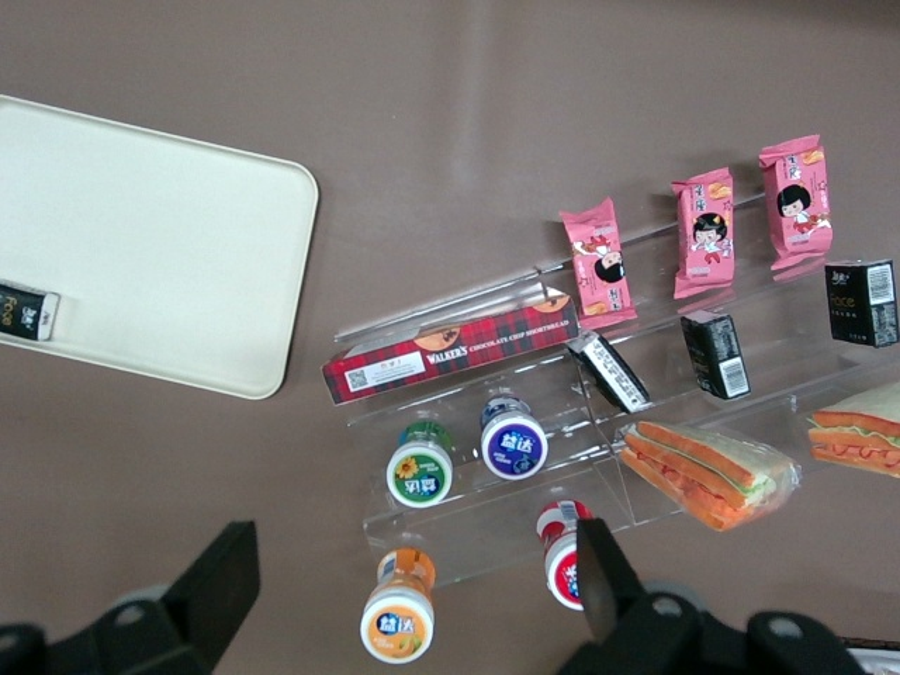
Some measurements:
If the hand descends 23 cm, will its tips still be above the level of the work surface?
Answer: yes
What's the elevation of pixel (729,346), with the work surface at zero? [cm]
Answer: roughly 14.4 cm
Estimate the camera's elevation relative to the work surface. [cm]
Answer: roughly 60.5 cm
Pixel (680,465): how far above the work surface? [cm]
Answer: roughly 20.7 cm
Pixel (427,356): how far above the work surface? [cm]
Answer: roughly 11.2 cm
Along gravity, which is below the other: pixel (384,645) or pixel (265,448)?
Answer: pixel (265,448)
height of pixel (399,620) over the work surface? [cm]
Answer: roughly 23.2 cm
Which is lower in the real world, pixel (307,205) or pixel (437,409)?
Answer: pixel (307,205)
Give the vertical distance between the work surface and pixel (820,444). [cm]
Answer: roughly 15.9 cm
